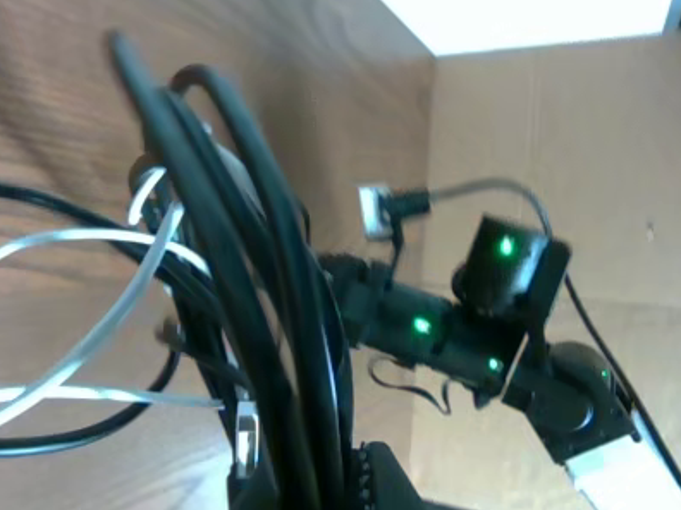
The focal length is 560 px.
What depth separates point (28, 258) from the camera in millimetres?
320

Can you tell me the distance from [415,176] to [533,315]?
0.59m

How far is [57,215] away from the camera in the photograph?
336mm

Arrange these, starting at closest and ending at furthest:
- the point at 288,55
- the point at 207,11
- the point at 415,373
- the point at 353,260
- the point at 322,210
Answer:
1. the point at 353,260
2. the point at 207,11
3. the point at 288,55
4. the point at 322,210
5. the point at 415,373

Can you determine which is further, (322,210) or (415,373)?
(415,373)

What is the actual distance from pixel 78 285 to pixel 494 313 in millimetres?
282

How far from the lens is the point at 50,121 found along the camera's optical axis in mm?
329

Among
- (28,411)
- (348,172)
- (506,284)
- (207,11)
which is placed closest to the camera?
(28,411)

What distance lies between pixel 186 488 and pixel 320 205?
1.106ft

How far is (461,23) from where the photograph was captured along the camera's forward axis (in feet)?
2.82

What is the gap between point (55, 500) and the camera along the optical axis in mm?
345

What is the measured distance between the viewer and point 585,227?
904mm

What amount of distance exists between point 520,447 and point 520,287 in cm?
68.0

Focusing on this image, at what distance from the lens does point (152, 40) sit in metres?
0.40

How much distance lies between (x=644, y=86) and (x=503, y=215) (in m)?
0.28

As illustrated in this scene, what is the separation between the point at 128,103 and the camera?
38.2cm

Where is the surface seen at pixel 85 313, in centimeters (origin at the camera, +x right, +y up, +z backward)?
(-16.6, -3.8, -35.8)

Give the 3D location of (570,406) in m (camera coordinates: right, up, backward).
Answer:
(0.150, -0.099, -0.363)

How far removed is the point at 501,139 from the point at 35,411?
82.8 centimetres

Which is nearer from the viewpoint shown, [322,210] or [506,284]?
[506,284]

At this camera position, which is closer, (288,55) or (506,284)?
(506,284)

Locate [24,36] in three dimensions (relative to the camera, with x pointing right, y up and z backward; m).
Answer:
(-0.177, 0.122, -0.312)

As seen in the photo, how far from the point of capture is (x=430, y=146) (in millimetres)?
1006
